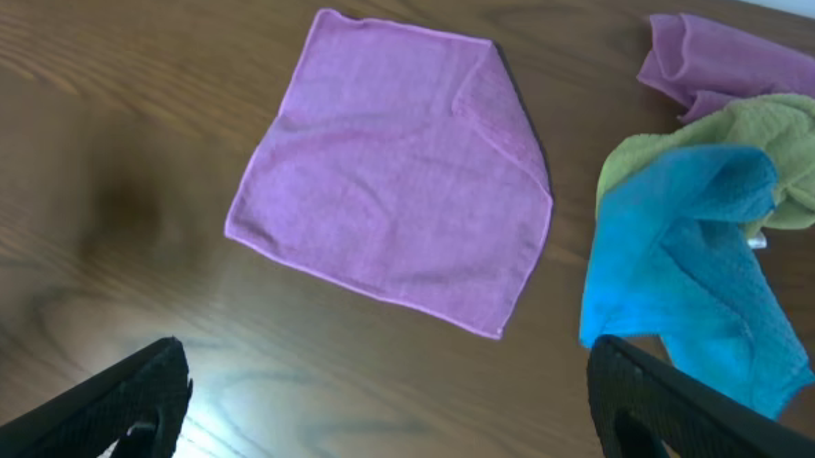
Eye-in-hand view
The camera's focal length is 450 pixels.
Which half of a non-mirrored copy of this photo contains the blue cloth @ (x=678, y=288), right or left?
right
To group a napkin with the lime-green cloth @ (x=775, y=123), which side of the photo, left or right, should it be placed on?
right
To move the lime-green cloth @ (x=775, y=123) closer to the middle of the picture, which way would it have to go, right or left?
left
